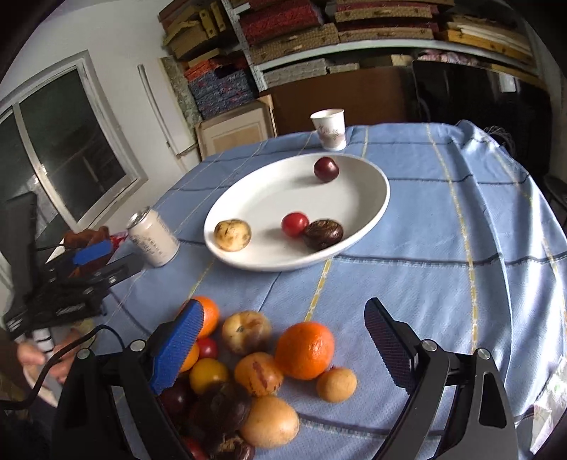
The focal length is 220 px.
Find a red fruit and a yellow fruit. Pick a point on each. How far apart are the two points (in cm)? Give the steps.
Red fruit: pixel (294, 224), depth ≈ 24.6 cm
Yellow fruit: pixel (232, 234), depth ≈ 24.9 cm
Offset in the image plane ≈ 7.3 cm
Depth offset = 24.9 − 24.6 = 0.3 cm
Straight-line distance = √(offset in the image plane² + depth offset²) = √(7.3² + 0.3²) = 7.3 cm
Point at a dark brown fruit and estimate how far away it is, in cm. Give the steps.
Pixel: (323, 234)
Opposite edges: (306, 240), (341, 225)
Span in the image = √((341 − 306)² + (240 − 225)²) = 38 px
True span ≈ 4.0 cm
Depth = focal length × true span / span in the image = 220 × 4.0 / 38 = 23.2 cm
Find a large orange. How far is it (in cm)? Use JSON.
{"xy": [305, 349], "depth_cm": 13.5}
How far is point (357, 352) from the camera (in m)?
0.155
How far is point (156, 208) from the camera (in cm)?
51.6
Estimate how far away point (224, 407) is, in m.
0.109
